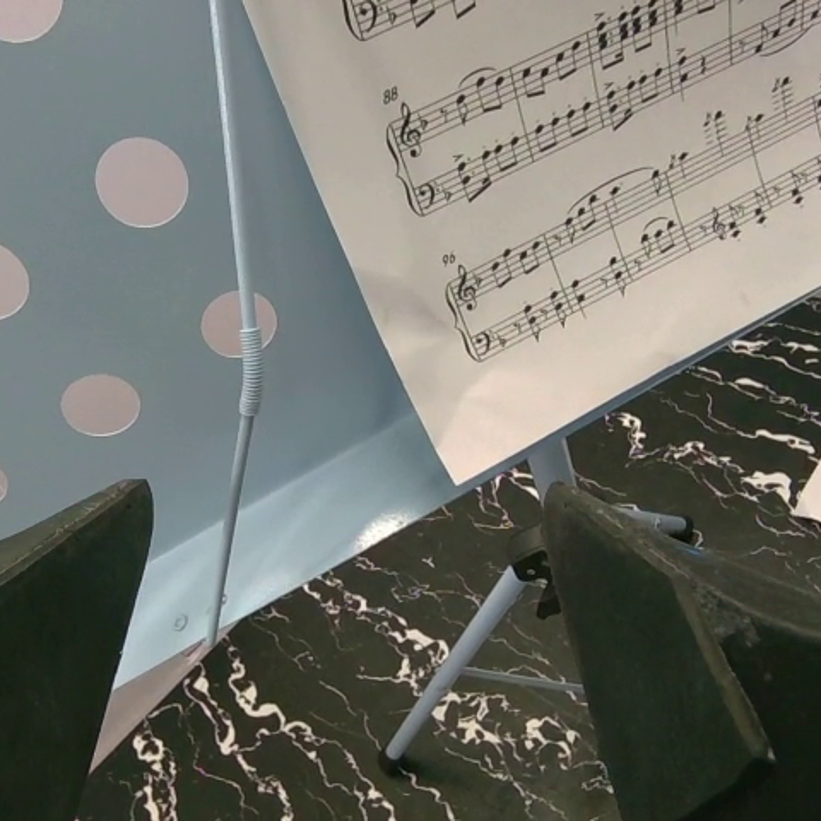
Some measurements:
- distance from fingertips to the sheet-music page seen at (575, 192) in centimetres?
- 9.7 cm
